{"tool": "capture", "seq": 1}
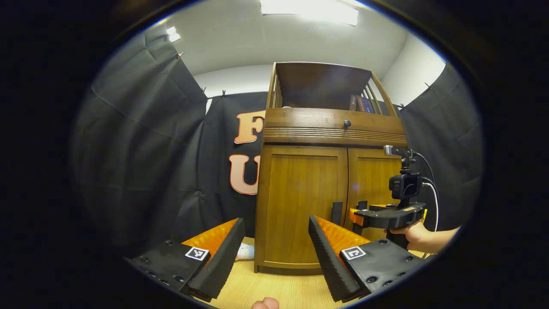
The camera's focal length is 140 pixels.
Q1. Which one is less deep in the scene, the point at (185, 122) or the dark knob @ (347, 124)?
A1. The dark knob @ (347, 124).

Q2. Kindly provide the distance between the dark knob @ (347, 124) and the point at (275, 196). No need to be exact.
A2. 0.35 m.

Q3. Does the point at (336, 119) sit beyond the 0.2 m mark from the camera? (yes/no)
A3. Yes.

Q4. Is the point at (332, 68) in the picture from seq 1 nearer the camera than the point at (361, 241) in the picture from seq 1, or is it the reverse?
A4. The point at (361, 241) in the picture from seq 1.

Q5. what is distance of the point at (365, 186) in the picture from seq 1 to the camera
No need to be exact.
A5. 0.36 m.

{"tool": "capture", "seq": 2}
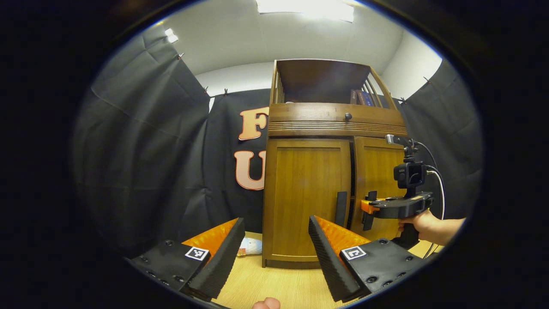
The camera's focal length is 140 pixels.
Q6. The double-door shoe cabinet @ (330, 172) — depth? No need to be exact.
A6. 0.40 m.

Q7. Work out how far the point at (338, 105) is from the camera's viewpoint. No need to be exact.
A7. 0.44 m.

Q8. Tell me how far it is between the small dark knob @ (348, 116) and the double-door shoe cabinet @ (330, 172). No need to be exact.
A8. 0.23 m.

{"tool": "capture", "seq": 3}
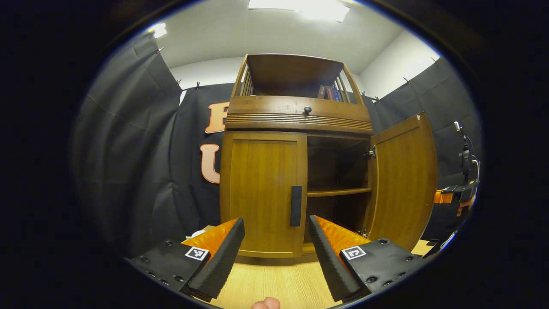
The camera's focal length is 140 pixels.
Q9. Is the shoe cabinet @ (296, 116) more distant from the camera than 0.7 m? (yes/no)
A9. No.

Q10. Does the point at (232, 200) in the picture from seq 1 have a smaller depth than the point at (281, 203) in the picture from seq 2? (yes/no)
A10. No.

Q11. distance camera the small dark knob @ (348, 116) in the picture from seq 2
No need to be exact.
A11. 0.40 m.

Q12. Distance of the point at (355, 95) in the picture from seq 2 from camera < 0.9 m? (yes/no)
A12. Yes.

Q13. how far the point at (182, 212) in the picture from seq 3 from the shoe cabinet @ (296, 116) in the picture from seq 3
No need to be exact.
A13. 1.06 m.

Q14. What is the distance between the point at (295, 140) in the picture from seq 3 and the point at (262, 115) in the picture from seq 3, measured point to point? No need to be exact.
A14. 0.15 m.

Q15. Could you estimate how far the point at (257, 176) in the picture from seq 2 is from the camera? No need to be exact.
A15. 0.92 m.

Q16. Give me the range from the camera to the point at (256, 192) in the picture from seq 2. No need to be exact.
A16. 0.92 m.

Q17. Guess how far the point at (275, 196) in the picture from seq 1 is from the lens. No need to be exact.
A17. 0.40 m.

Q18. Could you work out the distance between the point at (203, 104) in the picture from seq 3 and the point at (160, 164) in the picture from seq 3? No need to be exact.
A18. 0.66 m.

